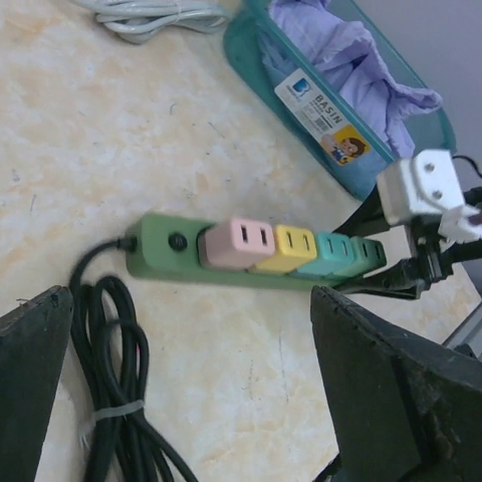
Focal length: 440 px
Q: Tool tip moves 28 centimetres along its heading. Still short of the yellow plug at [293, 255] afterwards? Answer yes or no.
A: no
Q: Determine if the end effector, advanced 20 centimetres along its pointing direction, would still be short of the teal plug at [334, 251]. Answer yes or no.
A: no
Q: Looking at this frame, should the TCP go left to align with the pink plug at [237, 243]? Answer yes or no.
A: no
